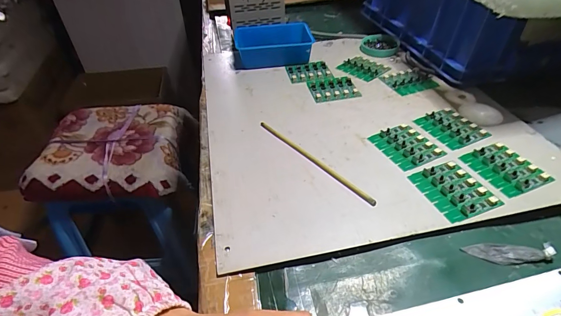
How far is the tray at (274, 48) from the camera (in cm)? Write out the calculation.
Endpoints: (234, 46), (315, 40)
Physical size ≈ 14.4 cm
Size in the image = √((315 - 234)² + (46 - 40)²) = 81 px
Focal length ≈ 330 px
Distance = focal length · physical size / size in the image = 330 · 14.4 / 81 = 58.7 cm
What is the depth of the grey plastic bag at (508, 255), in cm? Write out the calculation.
Endpoints: (462, 251), (556, 250)
Physical size ≈ 8.3 cm
Size in the image = √((556 - 462)² + (251 - 250)²) = 94 px
Distance = focal length · physical size / size in the image = 330 · 8.3 / 94 = 29.1 cm
